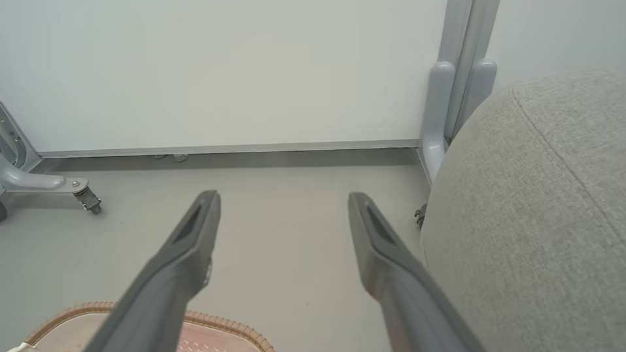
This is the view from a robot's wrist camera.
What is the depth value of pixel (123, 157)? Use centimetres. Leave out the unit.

83.4

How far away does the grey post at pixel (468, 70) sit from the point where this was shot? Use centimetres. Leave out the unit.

58.4

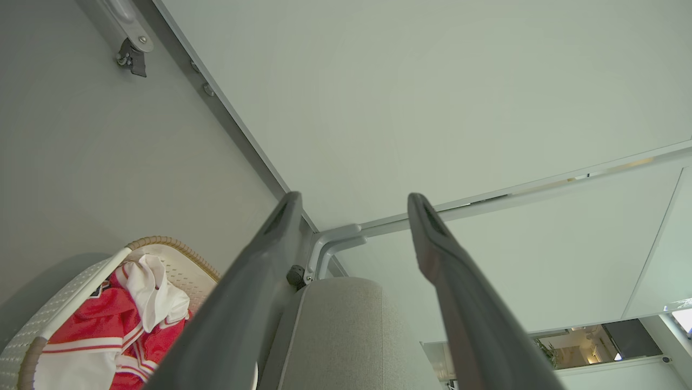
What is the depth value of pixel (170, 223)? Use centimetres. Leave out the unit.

54.0

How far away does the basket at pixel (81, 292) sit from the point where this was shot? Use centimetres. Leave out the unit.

25.7

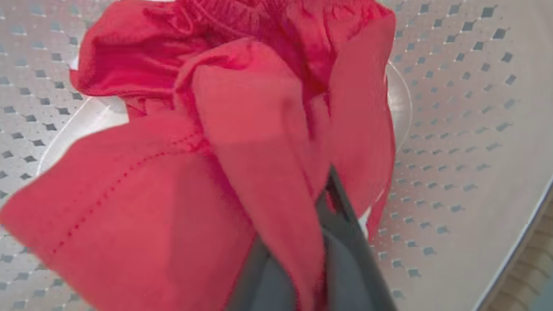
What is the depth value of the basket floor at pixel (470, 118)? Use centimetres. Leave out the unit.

19.7

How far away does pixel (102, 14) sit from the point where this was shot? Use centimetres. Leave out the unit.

19.0

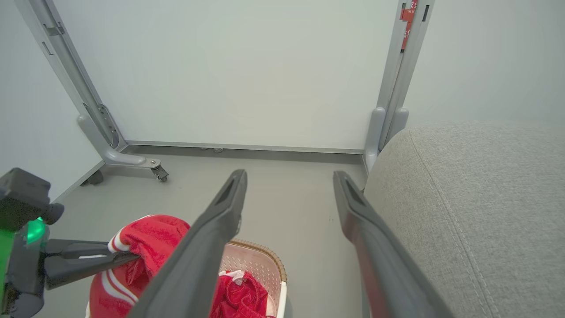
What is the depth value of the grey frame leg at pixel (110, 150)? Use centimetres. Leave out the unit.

74.6

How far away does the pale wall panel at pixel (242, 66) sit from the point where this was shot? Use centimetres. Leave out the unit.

63.5

